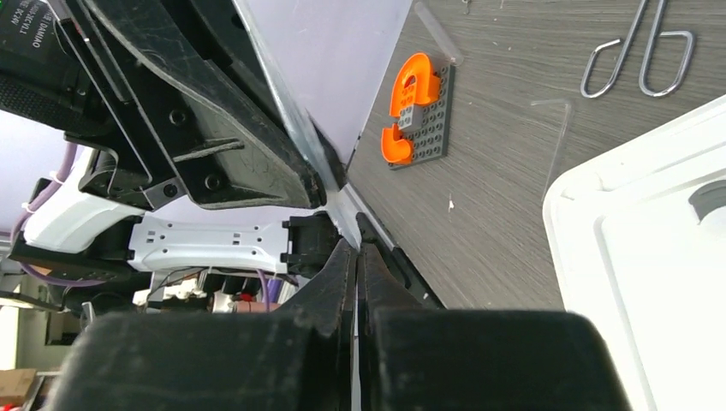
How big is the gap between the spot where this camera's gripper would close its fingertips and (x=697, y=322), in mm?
229

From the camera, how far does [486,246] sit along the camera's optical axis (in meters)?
0.393

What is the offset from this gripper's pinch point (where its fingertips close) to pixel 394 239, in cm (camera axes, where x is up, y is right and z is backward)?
(-3.2, 4.7, -40.4)

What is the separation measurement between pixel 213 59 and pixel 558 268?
0.289 metres

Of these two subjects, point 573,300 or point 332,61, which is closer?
point 573,300

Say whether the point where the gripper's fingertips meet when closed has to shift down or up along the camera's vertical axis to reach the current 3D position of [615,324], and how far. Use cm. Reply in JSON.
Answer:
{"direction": "down", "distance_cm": 6.8}

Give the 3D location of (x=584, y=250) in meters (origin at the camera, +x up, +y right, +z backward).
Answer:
(-0.035, 0.174, -0.291)

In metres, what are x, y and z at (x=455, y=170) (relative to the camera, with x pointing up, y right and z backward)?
(0.044, 0.112, -0.457)

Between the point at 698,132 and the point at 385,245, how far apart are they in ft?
1.282

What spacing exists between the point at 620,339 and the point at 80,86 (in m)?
0.377

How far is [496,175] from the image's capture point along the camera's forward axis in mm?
397

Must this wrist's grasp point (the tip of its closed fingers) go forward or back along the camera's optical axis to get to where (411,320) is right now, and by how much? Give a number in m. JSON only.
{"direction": "back", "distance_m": 0.116}

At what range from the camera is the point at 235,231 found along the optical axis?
1.595 ft

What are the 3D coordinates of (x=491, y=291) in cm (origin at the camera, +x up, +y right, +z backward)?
(-8.6, 12.9, -37.6)

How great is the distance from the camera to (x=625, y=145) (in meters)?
0.270

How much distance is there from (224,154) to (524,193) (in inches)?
11.82

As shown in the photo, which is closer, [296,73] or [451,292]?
[451,292]

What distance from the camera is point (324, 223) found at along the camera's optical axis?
51.1cm

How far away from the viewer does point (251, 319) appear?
34 mm

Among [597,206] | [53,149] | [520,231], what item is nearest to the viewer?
[597,206]

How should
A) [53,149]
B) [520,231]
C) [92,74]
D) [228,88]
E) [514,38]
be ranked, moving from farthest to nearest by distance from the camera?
[53,149], [514,38], [520,231], [92,74], [228,88]

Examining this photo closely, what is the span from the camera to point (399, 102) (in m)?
0.552

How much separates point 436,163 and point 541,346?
47.4cm

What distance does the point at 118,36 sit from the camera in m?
0.126

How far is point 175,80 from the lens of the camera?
0.125 metres

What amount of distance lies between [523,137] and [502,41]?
5.20 inches

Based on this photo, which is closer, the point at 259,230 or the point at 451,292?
the point at 451,292
